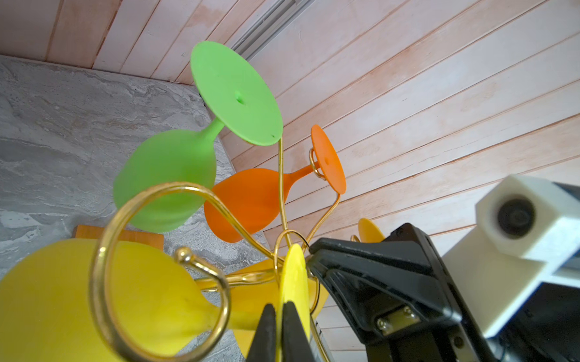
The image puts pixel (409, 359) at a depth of 14.0 cm.
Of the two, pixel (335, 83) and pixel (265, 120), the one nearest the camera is pixel (265, 120).
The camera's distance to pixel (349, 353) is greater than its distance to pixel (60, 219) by 40.6 cm.
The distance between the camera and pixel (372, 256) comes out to 14.3 cm.
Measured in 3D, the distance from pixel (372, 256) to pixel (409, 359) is 6.6 cm.
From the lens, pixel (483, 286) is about 13.7 cm away.
